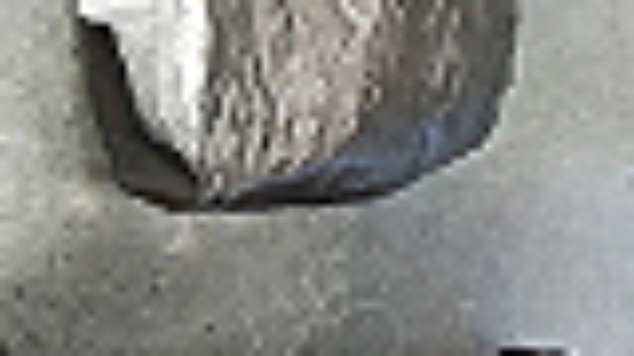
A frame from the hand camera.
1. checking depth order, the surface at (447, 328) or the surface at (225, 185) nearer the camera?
the surface at (225, 185)
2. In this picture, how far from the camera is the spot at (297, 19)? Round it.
about 47 cm
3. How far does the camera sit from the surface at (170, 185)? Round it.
about 52 cm
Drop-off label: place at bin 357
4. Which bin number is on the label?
Bin 357
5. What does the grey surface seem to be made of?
It looks like concrete or a similar speckled, stone-like material, though the blur makes it hard to be sure.
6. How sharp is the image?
It is blurry and low in resolution, with few fine details visible.
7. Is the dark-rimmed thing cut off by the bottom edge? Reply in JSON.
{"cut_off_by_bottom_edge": false, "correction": "it is cut off by the top edge"}
